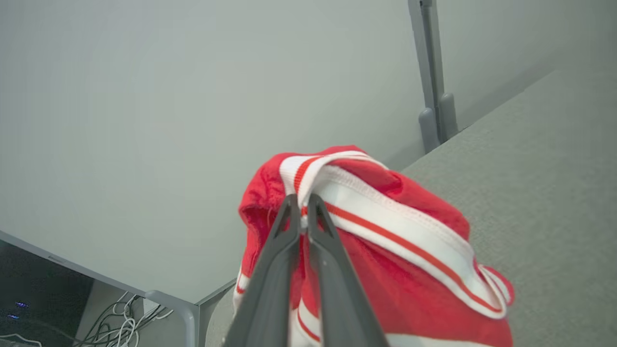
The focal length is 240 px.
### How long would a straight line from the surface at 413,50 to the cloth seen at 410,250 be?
0.568 meters.

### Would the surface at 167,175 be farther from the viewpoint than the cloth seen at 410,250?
Yep.

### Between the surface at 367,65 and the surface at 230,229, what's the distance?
0.534 meters.

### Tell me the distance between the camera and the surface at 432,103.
0.632 meters.

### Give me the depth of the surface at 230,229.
0.652 meters.

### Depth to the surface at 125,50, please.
0.362 meters.

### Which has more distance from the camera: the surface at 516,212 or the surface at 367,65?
The surface at 367,65.

